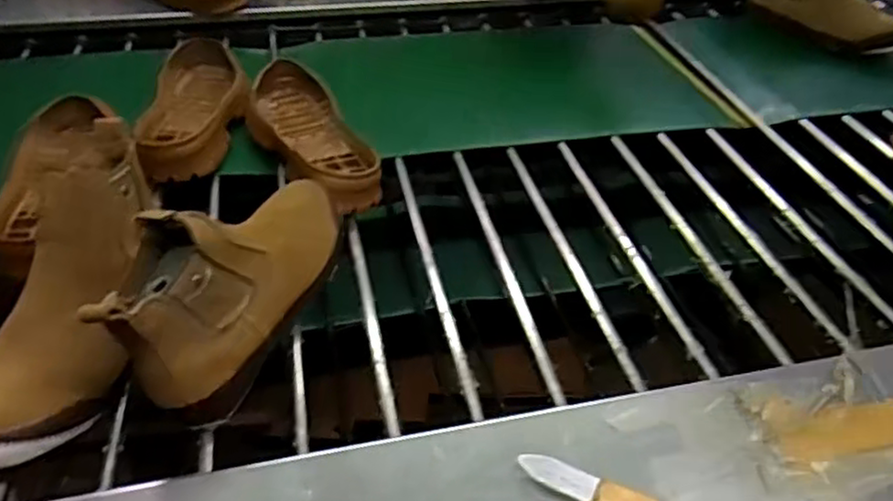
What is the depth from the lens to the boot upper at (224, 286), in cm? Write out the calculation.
Edge pixels: (305, 178), (153, 403)
True size across the line of sight: about 22.4 cm
Size in pixels = sqrt((305 - 153)^2 + (403 - 178)^2) = 272 px
Focal length: about 700 px
Distance = focal length * true size / size in pixels = 700 * 22.4 / 272 = 57.6 cm
